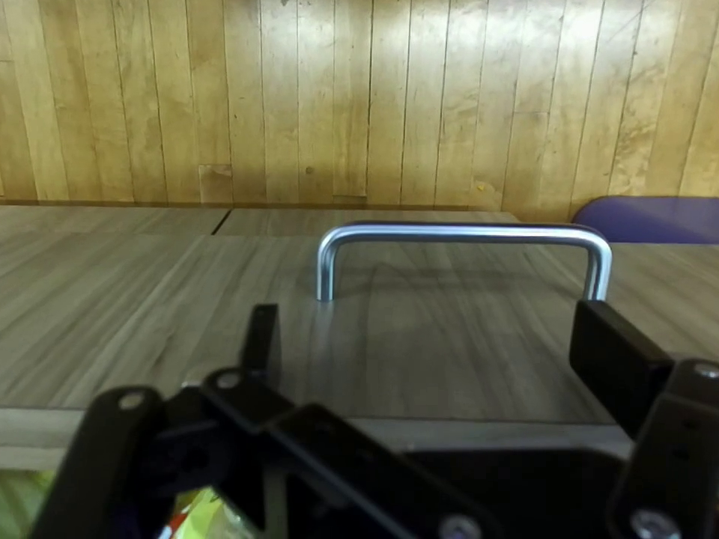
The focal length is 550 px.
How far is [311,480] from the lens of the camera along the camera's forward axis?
0.279ft

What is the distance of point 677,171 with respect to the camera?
3.000 ft

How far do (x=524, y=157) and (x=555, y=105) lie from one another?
0.088 meters

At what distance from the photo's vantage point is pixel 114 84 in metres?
0.838

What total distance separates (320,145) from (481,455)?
820mm

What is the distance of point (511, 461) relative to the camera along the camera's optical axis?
96 mm

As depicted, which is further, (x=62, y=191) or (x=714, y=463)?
(x=62, y=191)

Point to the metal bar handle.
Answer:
[464,232]

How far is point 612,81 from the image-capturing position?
857 mm

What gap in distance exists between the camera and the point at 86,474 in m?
0.087

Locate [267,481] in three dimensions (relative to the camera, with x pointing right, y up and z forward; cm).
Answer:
(-1.7, -3.8, 9.7)

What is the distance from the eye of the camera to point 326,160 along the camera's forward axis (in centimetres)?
88.8

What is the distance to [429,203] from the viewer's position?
0.919 meters

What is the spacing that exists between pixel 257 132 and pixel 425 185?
11.20 inches

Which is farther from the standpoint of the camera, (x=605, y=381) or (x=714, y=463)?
(x=605, y=381)

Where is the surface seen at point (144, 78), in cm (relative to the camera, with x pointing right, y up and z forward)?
(-33.5, 29.7, 83.6)

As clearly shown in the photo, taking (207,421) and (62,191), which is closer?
(207,421)

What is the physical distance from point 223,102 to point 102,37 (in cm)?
20.3
